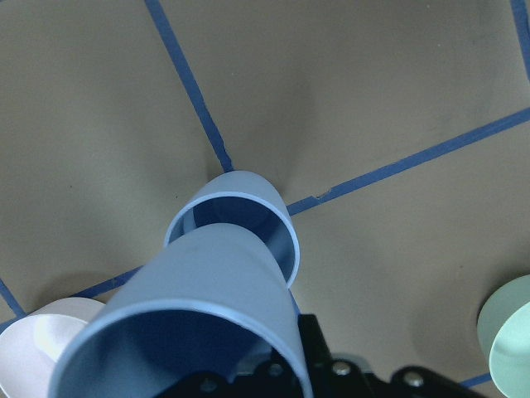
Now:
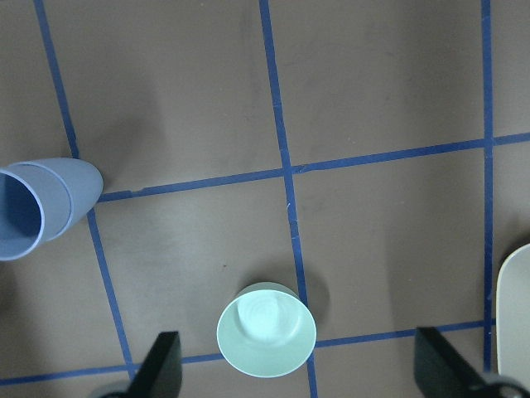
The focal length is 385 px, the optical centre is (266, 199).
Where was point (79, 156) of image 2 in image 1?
[233, 166]
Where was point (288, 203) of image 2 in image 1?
out of view
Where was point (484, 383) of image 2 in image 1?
on the gripper
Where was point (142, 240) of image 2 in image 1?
[339, 260]
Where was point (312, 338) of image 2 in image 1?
out of view
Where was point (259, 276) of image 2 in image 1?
[515, 268]
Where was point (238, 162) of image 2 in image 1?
[468, 112]
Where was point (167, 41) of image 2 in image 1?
out of view
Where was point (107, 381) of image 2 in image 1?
out of view
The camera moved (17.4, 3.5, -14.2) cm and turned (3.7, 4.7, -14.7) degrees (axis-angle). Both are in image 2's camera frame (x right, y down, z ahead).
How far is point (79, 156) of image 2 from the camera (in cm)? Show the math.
Match in image 1: (233, 166)
Lens distortion: small
Without the rotation = (233, 166) rotated by (-3.7, -4.7, 14.7) degrees = (208, 179)
Shift in x = 208 - 79 = 129 px
Pixels from centre = 208 - 266 = -58 px
Depth = (focal length * move right - pixels from centre * move ahead) / shift = (385 * 17.4 - (-58) * (-14.2)) / 129 = (6699 - 823.6) / 129 = 5875.4 / 129 = 45.5 cm
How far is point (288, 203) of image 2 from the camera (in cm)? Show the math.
Match in image 1: out of view, so can't triangulate
Depth: about 46.8 cm
